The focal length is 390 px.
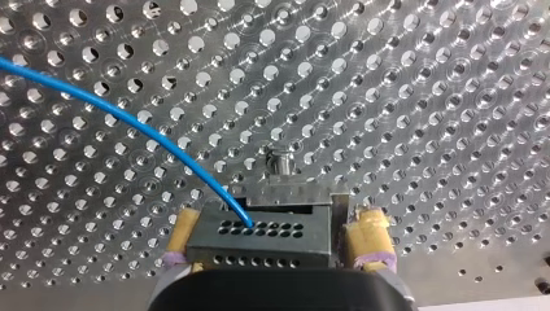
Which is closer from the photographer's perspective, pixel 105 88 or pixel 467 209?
pixel 105 88

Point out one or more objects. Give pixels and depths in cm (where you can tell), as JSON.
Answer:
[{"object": "metal holder", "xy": [292, 191], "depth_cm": 12.6}, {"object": "blue cable", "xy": [131, 123]}]

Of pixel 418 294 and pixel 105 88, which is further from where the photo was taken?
pixel 418 294

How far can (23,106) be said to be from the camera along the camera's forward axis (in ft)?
0.771

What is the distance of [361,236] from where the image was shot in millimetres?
118

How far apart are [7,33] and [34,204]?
4.58 inches

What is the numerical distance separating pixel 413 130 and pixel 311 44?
8.7 cm

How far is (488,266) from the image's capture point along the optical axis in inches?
12.37

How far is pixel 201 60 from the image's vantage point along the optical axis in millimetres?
224

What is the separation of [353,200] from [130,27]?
178mm

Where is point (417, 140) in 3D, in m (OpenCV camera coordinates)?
(0.091, -0.017, 0.254)

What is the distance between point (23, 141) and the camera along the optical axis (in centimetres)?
24.7

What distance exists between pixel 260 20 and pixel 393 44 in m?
0.077

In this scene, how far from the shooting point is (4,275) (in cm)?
30.4

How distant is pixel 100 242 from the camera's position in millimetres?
290

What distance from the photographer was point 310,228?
11.3 centimetres

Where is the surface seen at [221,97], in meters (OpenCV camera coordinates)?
(-0.034, -0.042, 0.236)

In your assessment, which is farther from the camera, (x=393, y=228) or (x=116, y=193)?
(x=393, y=228)
